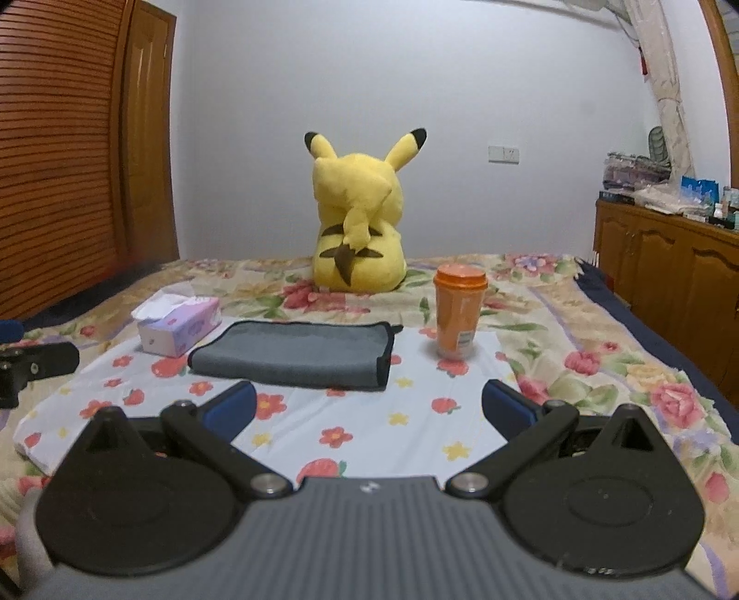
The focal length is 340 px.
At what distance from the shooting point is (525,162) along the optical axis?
1.63m

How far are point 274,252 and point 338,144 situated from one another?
2.412 ft

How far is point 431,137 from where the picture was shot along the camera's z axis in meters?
1.66

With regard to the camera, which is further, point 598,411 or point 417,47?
point 417,47

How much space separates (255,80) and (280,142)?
450 mm

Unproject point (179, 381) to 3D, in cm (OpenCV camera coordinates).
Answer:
(-29.1, 11.8, 45.1)

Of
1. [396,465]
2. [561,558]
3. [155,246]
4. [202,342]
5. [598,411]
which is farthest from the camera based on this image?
[155,246]

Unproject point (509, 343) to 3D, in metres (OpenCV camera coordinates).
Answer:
(0.251, 0.073, 0.587)

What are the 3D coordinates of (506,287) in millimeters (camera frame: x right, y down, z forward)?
(375, -45, 900)

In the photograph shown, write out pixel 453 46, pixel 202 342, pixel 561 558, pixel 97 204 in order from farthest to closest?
pixel 453 46
pixel 97 204
pixel 202 342
pixel 561 558

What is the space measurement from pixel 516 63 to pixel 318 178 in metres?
1.53

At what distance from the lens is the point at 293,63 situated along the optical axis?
1561 mm

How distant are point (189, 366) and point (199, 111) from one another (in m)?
1.95

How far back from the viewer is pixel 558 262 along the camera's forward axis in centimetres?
101.3

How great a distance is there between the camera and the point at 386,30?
145.0 centimetres

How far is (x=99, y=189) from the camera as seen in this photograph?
2.609ft

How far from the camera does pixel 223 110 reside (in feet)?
5.53

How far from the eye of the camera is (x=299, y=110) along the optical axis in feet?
5.46

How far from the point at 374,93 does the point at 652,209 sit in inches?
59.85

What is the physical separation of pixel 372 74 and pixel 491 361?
1708 mm

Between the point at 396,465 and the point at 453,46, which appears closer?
the point at 396,465

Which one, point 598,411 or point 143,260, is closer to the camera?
point 598,411

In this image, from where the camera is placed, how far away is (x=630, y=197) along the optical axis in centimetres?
130.2
